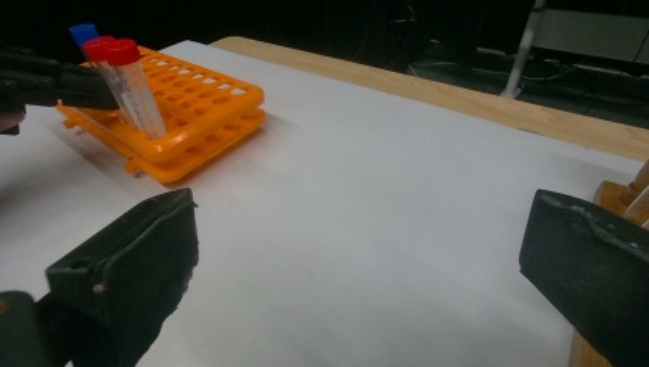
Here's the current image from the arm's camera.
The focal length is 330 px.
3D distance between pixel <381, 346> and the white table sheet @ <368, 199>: 0.114m
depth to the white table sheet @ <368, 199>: 0.267m
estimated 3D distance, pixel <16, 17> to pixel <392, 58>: 1.452m
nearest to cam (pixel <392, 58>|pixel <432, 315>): Pixel <432, 315>
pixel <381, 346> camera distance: 0.183m
